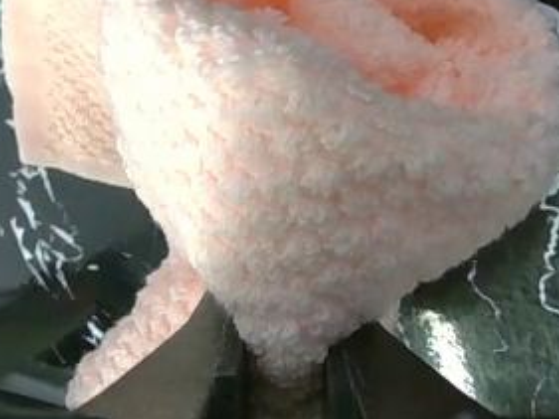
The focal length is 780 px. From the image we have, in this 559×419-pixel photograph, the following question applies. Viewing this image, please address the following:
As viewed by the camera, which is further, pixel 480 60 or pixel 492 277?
pixel 492 277

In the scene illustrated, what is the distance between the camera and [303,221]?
0.101m

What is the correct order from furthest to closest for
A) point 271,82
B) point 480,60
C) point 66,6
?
point 66,6 > point 480,60 > point 271,82

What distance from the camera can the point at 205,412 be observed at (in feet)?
0.264

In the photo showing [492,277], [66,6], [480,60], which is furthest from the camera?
[66,6]

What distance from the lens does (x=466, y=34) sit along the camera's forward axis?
0.121 metres

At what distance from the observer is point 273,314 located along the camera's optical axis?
10.7 cm

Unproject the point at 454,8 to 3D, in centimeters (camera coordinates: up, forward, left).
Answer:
(3.3, 12.5, -2.8)

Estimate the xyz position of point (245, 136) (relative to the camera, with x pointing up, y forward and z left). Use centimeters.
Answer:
(0.9, 9.8, 0.4)

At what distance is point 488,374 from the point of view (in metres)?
0.203

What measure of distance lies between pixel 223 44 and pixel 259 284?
0.106 ft

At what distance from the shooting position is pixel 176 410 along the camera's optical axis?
0.266 ft

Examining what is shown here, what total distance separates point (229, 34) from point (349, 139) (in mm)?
20

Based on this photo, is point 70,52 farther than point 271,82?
Yes

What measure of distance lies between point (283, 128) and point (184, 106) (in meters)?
0.015

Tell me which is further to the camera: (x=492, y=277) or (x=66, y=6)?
(x=66, y=6)

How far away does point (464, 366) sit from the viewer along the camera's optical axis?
0.206 meters

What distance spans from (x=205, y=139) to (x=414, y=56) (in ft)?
0.118

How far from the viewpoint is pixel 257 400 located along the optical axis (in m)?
0.116

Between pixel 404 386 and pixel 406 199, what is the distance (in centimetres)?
2.5

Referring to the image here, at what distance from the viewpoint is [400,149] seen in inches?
3.85

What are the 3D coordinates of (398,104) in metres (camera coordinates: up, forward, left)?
(0.014, 0.099, -0.015)
